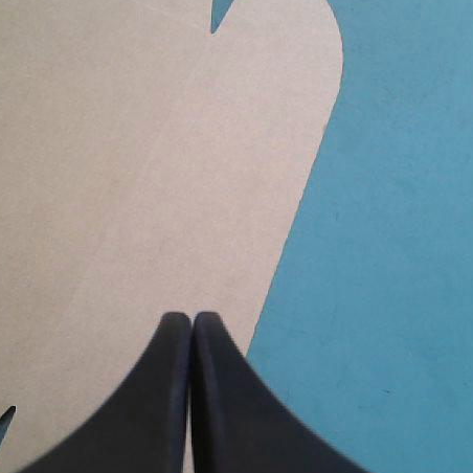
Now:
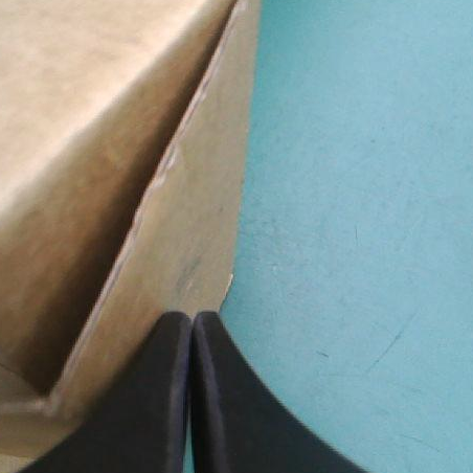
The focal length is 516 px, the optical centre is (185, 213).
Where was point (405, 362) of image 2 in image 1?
[252, 95]
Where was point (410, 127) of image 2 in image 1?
out of view
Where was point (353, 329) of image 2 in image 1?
[216, 78]
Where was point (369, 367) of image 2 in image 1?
[229, 100]
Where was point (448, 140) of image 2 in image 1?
out of view
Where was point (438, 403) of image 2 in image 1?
[275, 117]
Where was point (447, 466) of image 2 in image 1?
[284, 150]
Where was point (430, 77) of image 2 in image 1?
out of view
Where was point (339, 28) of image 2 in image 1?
out of view
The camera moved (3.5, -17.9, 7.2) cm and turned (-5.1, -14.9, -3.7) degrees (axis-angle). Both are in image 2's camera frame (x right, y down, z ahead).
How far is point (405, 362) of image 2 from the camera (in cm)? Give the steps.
Same point in image 1: (252, 95)
Lens distortion: small
Without the rotation = (252, 95) rotated by (5.1, 14.9, 3.7) degrees = (411, 44)
Shift in y = 44 − 362 = -318 px
Pixels from centre = 44 − 213 = -169 px
Depth = (focal length × move down − pixels from centre × move ahead) / shift = (516 × (-17.9) − (-169) × 7.2) / (-318) = (-9236.4 − (-1216.8)) / (-318) = -8019.6 / (-318) = 25.2 cm
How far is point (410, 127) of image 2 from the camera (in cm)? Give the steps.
Same point in image 1: out of view, so can't triangulate
Estimated depth ≈ 29.2 cm
